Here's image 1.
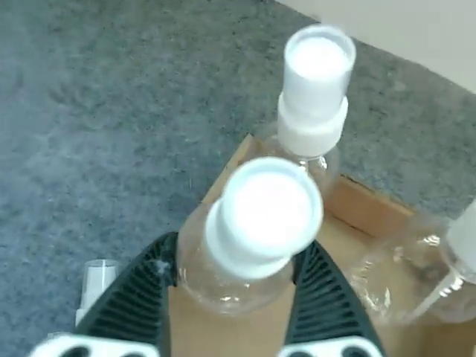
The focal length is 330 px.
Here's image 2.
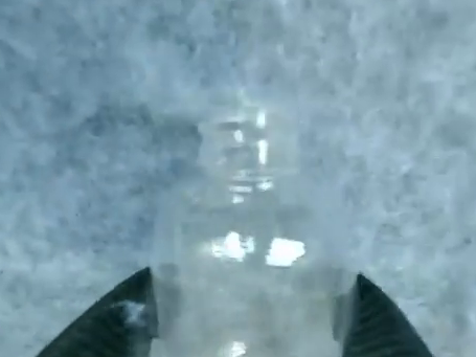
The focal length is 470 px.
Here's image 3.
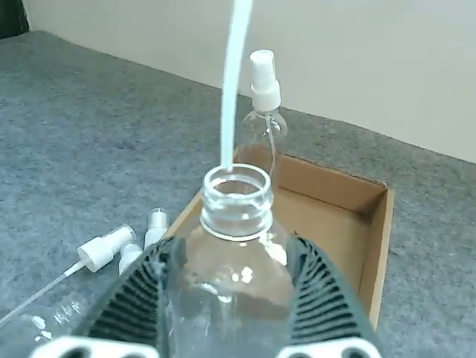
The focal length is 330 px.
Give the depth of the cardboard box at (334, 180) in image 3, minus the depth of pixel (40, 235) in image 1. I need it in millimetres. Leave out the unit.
126
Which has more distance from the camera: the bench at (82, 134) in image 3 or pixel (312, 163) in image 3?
bench at (82, 134) in image 3
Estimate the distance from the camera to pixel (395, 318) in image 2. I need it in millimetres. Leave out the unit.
100
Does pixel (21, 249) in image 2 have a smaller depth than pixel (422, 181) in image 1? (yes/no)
yes
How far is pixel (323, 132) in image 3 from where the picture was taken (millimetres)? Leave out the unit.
452
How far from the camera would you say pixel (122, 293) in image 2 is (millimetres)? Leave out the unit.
108
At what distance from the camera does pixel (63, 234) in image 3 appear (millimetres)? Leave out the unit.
288
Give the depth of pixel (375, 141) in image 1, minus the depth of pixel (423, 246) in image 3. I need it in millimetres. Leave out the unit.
-51
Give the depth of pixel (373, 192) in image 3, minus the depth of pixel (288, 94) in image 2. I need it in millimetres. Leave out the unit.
212
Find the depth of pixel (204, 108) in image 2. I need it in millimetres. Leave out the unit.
104
